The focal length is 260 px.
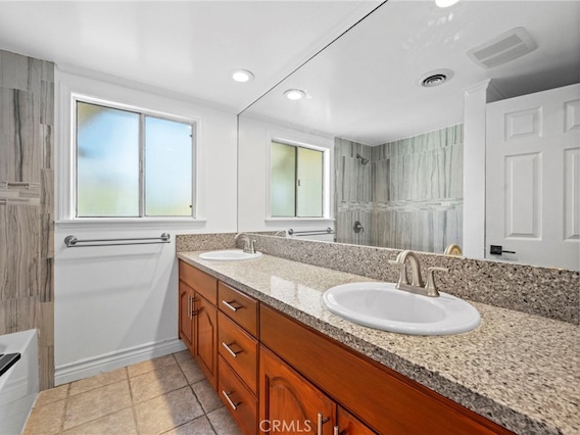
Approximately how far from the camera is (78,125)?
1.84 m

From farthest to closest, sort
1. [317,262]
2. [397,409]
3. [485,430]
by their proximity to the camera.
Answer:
[317,262] → [397,409] → [485,430]

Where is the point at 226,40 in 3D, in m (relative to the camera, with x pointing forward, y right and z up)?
(1.50, -0.37, 1.02)

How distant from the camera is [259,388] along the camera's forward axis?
3.41ft

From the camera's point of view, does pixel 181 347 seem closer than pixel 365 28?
No

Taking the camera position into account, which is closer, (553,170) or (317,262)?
(553,170)

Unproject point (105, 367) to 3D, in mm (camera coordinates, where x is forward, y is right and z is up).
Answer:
(1864, -1322, -1072)

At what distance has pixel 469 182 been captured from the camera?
0.94 meters

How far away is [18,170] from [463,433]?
235 cm

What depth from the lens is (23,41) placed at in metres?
1.50

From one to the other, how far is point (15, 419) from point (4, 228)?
3.36 ft

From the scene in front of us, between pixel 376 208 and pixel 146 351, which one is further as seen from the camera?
pixel 146 351

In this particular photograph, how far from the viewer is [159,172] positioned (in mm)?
2194

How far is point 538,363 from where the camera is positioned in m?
0.53

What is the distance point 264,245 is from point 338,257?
2.70 ft

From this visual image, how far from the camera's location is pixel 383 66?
50.4 inches

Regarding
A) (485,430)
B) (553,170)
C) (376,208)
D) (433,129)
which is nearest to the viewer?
(485,430)

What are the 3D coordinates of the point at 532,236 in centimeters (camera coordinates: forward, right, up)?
(80, 74, -6)

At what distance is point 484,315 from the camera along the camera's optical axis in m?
0.79

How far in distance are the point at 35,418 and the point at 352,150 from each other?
228 cm

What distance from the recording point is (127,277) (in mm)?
1955

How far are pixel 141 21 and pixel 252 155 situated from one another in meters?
1.13

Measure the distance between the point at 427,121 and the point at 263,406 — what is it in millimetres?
1302
